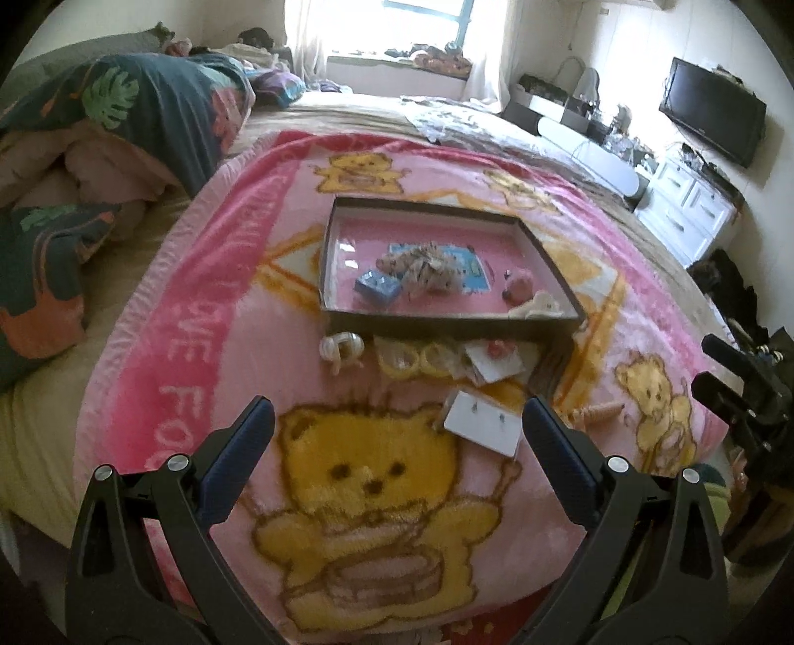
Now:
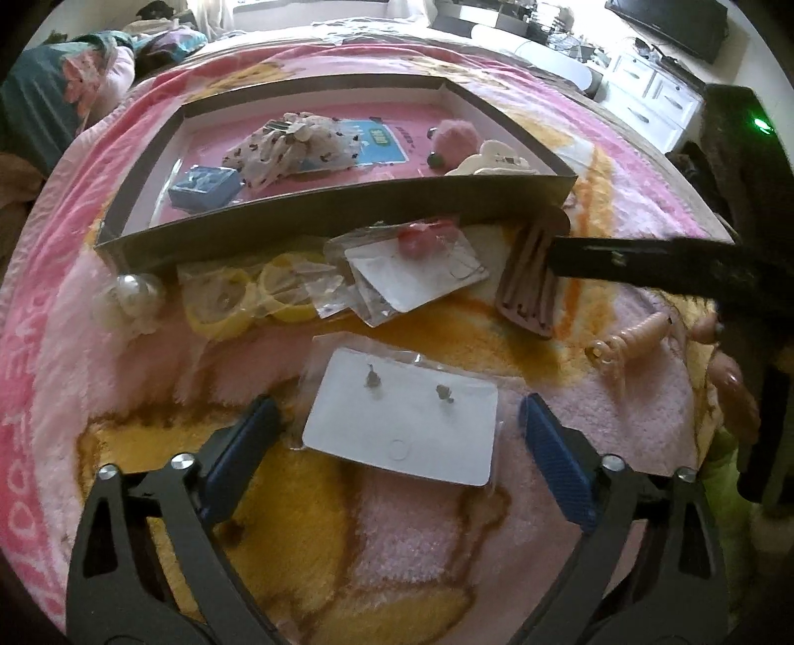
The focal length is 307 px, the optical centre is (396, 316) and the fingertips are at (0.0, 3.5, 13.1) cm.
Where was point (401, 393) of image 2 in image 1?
[484, 414]
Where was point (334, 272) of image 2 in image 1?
[459, 358]
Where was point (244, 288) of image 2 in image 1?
[414, 357]
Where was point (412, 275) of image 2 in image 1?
[493, 366]
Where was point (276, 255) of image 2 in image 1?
[429, 343]
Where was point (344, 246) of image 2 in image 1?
[465, 347]
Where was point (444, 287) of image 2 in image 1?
[506, 374]
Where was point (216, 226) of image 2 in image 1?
[399, 321]
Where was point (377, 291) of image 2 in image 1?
[479, 371]
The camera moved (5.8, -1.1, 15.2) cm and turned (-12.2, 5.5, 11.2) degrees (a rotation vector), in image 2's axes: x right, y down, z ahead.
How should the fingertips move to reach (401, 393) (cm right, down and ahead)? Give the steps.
Match in image 1: (484, 414)
Lens distortion: too large to triangulate
Depth by eye: about 10.3 cm
Right of the camera = (x - centre x) * depth / focal length = (401 - 396) * 10.3 / 307 = 0.2 cm
Down from the camera = (y - centre y) * depth / focal length = (393 - 316) * 10.3 / 307 = 2.6 cm
From the fingertips = (right, down, depth) - fingertips = (0.2, 2.6, 10.3) - (0.0, 3.5, 13.1) = (0.2, -0.9, -2.8) cm
Would closing now pinch that exact spot? maybe
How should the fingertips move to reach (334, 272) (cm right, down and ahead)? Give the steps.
Match in image 1: (459, 358)
Lens distortion: small
Corrected for the turn = (459, 358) rotated by (12.2, -5.5, -11.2) degrees = (429, 283)
Shift in x = 429 - 334 = 95 px
Pixels from centre = 429 - 396 = 33 px
Depth = (focal length * move right - pixels from centre * move ahead) / shift = (307 * 5.8 - 33 * 15.2) / 95 = (1780.6 - 501.6) / 95 = 1279 / 95 = 13.5 cm
Right of the camera = (x - centre x) * depth / focal length = (334 - 396) * 13.5 / 307 = -2.7 cm
Down from the camera = (y - centre y) * depth / focal length = (272 - 316) * 13.5 / 307 = -1.9 cm
From the fingertips = (right, down, depth) - fingertips = (-2.7, -1.9, 13.5) - (0.0, 3.5, 13.1) = (-2.7, -5.4, 0.4) cm
Would closing now pinch that exact spot? no
